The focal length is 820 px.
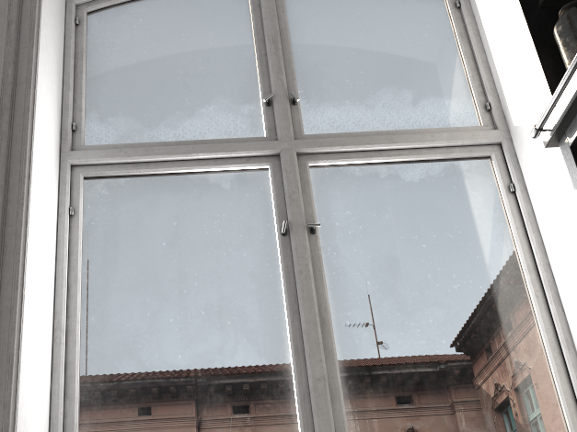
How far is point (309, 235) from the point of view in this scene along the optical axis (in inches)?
120

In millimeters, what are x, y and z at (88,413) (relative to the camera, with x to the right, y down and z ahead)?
(-663, 657, 2663)

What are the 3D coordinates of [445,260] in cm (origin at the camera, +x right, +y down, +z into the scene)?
(58, 16, 307)

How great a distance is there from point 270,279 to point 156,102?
929mm

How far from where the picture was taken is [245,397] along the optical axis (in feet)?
8.99

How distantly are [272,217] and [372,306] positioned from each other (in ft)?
1.65

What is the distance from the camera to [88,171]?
3.13 metres

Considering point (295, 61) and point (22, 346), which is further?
point (295, 61)

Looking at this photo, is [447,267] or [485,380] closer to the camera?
[485,380]

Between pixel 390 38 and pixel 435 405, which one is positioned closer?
pixel 435 405

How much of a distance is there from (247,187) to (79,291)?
76 centimetres

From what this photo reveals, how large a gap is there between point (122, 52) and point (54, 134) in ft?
2.03

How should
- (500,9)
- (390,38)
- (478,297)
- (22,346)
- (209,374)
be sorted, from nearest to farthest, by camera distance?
1. (22,346)
2. (209,374)
3. (478,297)
4. (500,9)
5. (390,38)

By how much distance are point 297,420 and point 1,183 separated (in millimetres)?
1231

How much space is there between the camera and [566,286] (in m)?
2.93

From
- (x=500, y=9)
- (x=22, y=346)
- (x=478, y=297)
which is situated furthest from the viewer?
(x=500, y=9)

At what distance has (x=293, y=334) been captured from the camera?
2.85 metres

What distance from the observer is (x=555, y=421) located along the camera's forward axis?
9.17ft

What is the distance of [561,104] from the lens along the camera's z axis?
2224 mm

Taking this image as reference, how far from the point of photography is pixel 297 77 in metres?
3.47

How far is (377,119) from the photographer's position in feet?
11.1

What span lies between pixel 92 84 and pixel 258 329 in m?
1.29

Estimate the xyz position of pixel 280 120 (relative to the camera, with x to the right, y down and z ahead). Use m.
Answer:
(-0.03, -0.38, 3.29)
